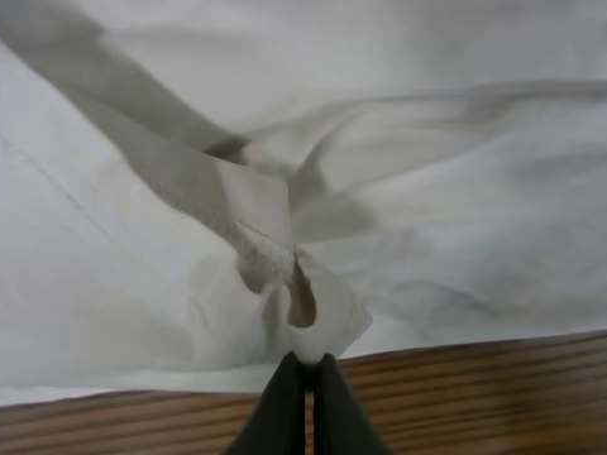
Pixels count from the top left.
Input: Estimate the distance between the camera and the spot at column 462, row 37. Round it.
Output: 13 centimeters
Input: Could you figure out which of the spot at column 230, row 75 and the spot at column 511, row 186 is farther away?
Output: the spot at column 511, row 186
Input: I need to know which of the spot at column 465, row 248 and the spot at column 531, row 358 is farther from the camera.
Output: the spot at column 531, row 358
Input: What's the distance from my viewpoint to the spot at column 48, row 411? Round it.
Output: 17 centimeters
